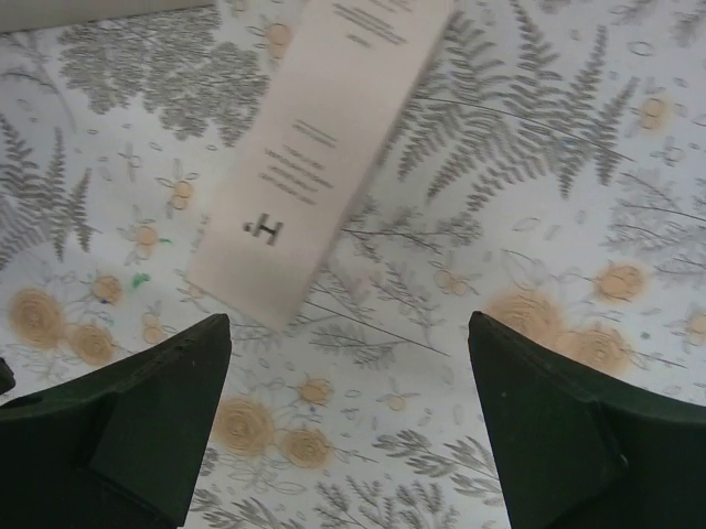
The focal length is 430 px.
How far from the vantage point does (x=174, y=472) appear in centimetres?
10.4

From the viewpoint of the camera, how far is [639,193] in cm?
20.6

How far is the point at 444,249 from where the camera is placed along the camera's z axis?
225 mm

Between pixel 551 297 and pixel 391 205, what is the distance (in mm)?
95

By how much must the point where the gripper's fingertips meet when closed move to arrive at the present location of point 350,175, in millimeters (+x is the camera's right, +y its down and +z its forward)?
(0, -68, 75)

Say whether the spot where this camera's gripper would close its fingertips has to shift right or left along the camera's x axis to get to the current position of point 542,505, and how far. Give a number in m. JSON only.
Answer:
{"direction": "right", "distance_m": 0.043}

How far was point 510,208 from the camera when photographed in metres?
0.217

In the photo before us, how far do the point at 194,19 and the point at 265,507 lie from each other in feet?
0.941

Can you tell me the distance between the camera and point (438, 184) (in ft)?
0.719

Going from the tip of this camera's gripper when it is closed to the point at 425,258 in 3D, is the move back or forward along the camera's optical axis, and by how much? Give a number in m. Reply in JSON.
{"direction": "forward", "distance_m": 0.078}

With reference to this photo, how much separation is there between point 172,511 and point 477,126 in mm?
197

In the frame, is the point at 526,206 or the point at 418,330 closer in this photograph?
the point at 526,206

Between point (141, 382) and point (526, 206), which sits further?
point (526, 206)

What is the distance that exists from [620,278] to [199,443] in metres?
0.206

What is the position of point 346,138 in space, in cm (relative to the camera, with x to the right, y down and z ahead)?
(-0.3, -6.7, 22.1)

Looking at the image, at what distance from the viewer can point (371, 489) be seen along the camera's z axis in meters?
0.261

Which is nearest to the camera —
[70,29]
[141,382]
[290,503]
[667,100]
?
[141,382]

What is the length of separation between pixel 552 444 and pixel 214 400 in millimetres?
95

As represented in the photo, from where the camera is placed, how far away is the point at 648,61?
19.5 centimetres

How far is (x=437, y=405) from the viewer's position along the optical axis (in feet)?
0.799

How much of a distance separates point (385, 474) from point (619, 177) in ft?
0.673

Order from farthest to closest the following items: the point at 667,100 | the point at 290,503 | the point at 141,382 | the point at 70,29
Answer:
1. the point at 290,503
2. the point at 70,29
3. the point at 667,100
4. the point at 141,382

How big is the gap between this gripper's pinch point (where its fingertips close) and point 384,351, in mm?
98

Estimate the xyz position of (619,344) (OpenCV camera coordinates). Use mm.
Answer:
(138, 39, 222)

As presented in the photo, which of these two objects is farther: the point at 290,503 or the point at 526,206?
the point at 290,503

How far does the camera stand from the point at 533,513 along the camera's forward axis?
0.098m

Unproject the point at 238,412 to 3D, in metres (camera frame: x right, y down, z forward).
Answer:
(-0.070, 0.087, 0.263)
